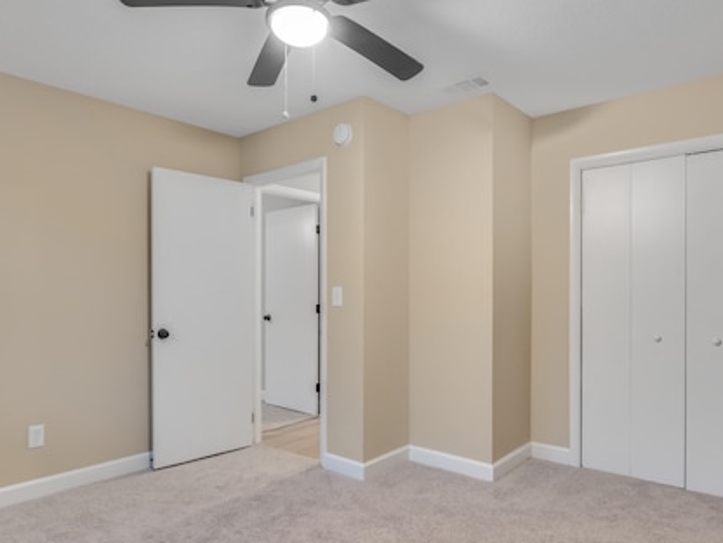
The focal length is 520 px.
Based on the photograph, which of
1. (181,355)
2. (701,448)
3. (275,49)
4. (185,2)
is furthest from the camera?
(181,355)

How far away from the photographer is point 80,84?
307 cm

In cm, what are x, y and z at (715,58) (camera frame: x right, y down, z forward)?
(183, -110, 275)

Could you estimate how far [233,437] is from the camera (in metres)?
3.83

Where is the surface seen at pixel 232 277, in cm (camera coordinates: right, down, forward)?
(-96, 5, 388)

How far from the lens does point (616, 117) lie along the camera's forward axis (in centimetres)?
335

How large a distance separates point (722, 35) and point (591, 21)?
68cm

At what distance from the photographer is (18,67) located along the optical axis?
2.83 meters

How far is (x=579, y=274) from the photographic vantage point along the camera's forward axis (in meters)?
3.48

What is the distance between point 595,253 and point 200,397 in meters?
2.85

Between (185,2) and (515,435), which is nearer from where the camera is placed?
(185,2)

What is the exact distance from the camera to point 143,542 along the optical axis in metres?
2.40

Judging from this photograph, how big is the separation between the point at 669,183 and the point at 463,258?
129cm

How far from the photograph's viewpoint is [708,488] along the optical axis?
299 cm

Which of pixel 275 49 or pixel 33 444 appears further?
pixel 33 444

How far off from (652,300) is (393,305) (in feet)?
5.24

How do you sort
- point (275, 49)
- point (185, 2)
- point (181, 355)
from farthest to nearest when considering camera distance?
point (181, 355) → point (275, 49) → point (185, 2)

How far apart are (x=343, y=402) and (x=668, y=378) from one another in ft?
6.54

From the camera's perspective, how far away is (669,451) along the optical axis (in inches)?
124

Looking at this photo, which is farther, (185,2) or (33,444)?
(33,444)

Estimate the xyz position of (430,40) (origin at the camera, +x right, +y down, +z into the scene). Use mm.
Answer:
(333, -1116, 2581)

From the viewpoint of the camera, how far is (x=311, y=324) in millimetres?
4976

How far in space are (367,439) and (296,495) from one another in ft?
1.83
